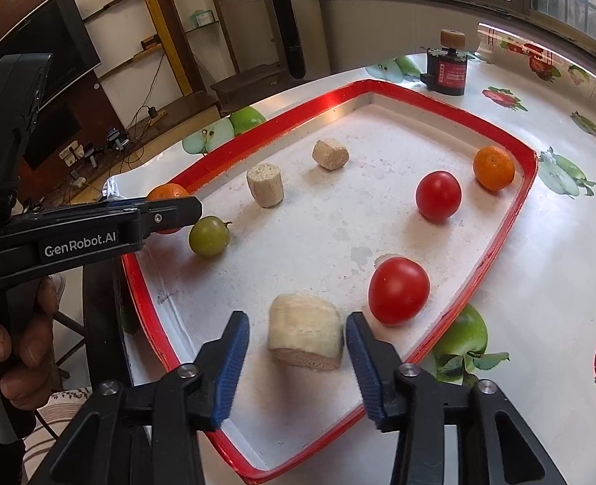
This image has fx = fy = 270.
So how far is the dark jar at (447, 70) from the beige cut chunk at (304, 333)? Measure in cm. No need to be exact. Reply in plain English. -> It comes to 36 centimetres.
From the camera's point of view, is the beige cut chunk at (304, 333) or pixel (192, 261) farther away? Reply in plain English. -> Pixel (192, 261) is more distant.
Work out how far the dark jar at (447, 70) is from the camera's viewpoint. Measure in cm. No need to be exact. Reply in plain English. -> I'd estimate 27 centimetres.
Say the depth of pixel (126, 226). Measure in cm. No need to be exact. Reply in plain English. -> It's about 10 centimetres away.
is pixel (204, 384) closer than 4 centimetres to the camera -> no
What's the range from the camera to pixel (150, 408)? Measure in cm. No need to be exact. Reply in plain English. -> 6 centimetres from the camera.
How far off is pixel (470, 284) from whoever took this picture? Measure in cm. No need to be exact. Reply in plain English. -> Pixel (470, 284) sits about 12 centimetres away.
